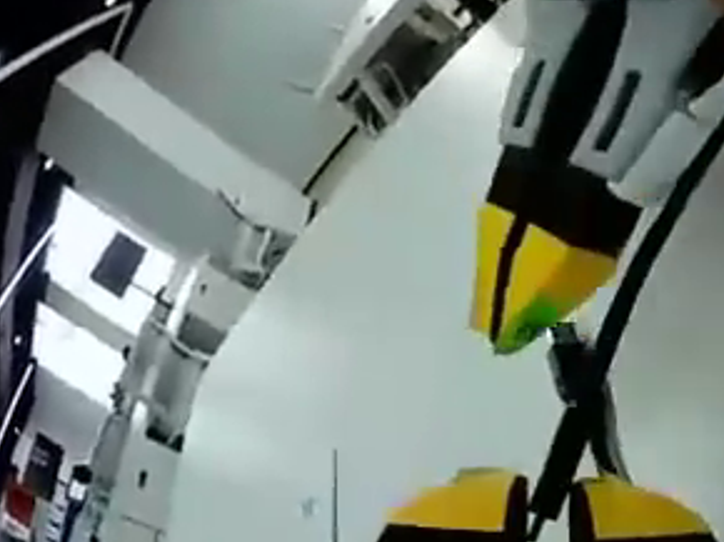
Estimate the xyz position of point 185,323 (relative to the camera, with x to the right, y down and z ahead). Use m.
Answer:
(-0.976, 0.289, 2.753)

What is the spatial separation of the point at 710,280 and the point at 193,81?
18.062ft

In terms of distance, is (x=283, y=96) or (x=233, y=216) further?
(x=283, y=96)

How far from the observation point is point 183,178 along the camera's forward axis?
3.931 m

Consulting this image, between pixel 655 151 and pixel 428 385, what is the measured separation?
0.200 meters

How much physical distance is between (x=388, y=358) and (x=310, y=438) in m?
0.111

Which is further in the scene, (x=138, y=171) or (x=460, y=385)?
(x=138, y=171)

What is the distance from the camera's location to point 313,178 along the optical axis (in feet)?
18.241

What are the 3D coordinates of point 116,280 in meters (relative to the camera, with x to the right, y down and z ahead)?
(-2.135, 0.127, 4.146)

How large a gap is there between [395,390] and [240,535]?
0.272 metres

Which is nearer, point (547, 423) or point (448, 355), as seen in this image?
point (547, 423)

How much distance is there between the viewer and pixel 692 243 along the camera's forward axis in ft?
0.564

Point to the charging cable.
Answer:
(717, 138)

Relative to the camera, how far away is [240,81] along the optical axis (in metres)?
4.932

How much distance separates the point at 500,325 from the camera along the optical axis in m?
0.178

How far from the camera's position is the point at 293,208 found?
4.513m

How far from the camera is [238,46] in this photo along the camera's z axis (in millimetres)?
4703

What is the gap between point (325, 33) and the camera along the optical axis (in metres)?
4.545
